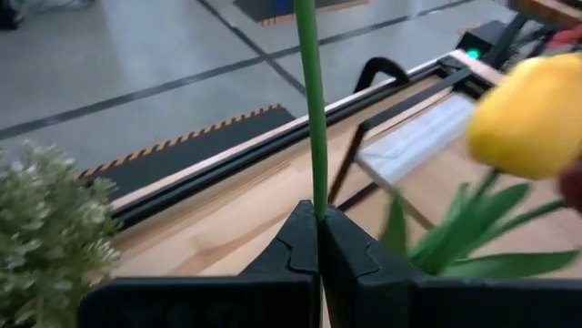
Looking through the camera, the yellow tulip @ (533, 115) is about 3.9 in away.
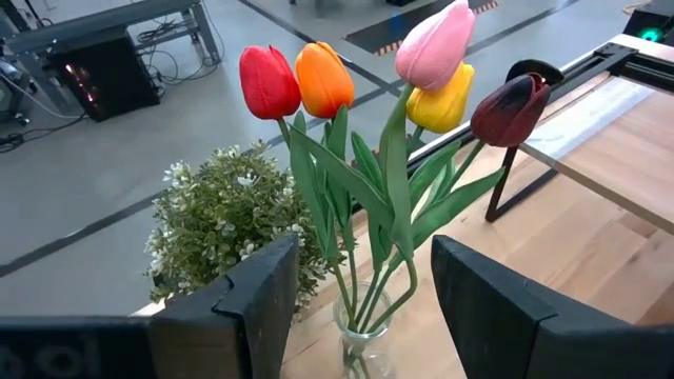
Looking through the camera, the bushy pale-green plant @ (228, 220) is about 10.4 in away.
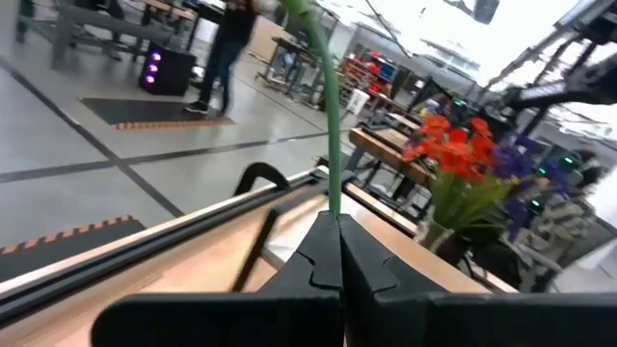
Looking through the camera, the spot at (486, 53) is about 176.2 in away.
